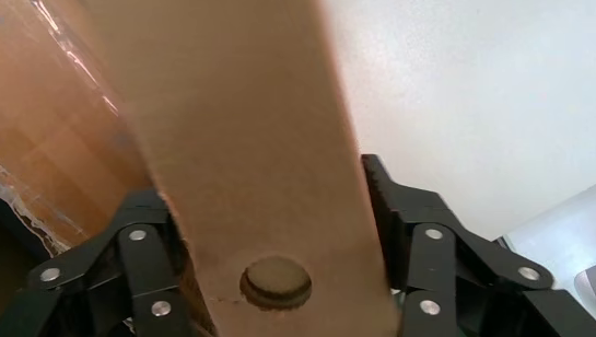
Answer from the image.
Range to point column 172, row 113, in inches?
Estimated at 4.6 in.
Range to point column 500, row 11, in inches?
Estimated at 14.0 in.
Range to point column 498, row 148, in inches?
Estimated at 16.1 in.
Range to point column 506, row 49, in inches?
Estimated at 14.6 in.
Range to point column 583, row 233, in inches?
Estimated at 34.3 in.
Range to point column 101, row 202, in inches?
Estimated at 8.0 in.
